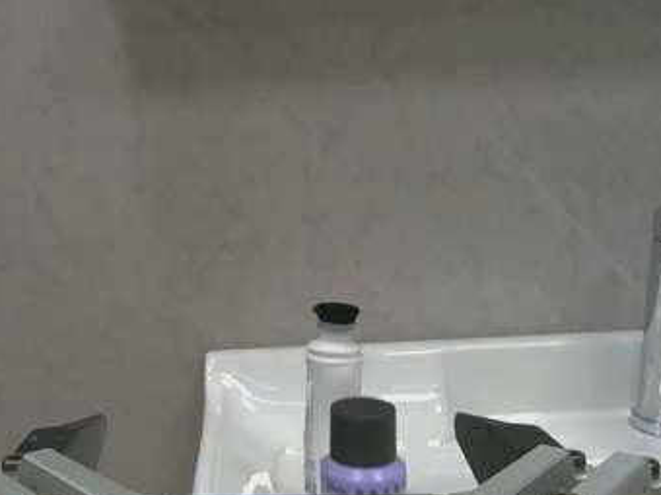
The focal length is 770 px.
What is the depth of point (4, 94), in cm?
67.7
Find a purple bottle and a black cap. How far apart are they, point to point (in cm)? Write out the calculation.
Purple bottle: pixel (362, 466), depth ≈ 38.3 cm
Black cap: pixel (362, 420), depth ≈ 38.1 cm
Offset across the image ≈ 2.4 cm
Depth offset = 38.3 - 38.1 = 0.2 cm
Straight-line distance = sqrt(offset across the image^2 + depth offset^2) = sqrt(2.4^2 + 0.2^2) = 2.4 cm
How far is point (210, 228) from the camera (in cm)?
69.7
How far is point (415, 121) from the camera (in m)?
0.685
